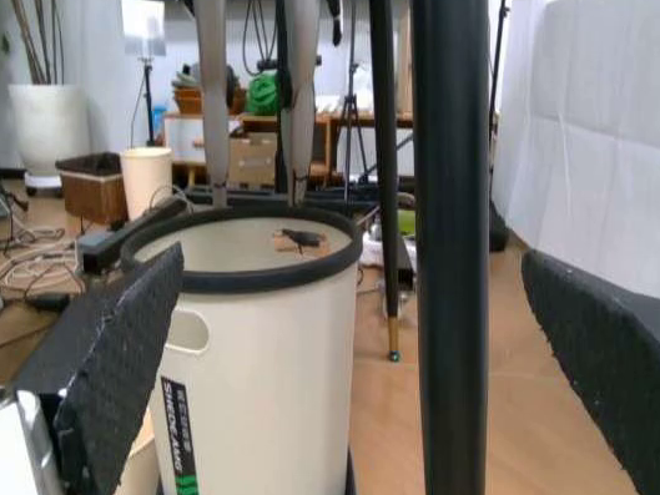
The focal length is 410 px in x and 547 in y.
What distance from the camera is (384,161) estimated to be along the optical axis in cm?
92.0

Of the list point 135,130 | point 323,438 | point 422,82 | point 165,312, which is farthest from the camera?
point 135,130

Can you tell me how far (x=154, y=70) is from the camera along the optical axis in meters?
2.50

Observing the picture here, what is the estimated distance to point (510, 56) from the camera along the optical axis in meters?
1.87

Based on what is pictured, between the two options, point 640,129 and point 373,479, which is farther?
point 640,129

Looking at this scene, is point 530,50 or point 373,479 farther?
point 530,50

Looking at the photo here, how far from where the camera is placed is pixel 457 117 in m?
0.25

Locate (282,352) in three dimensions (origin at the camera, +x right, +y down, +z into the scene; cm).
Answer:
(-3.7, 5.9, 30.6)

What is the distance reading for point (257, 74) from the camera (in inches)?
87.07

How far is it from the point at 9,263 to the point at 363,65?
186.8 centimetres

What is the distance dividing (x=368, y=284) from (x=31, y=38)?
2.35 m

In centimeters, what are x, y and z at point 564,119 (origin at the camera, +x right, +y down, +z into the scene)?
(76.5, -31.6, 135.5)

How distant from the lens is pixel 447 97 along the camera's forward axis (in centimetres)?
24.8

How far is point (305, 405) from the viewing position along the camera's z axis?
1.080 feet

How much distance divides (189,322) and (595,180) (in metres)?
1.23

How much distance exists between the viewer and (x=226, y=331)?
0.958ft

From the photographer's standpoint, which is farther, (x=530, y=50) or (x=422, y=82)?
(x=530, y=50)

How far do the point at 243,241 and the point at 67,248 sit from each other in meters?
1.58

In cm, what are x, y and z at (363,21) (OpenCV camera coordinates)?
(18.5, -95.7, 228.9)

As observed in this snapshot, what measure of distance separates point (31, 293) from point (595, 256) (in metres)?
1.76

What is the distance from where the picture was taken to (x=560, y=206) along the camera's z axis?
1366 millimetres

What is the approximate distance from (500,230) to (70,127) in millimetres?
2393

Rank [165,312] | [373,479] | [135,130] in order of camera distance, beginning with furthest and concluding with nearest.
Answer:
[135,130] → [373,479] → [165,312]
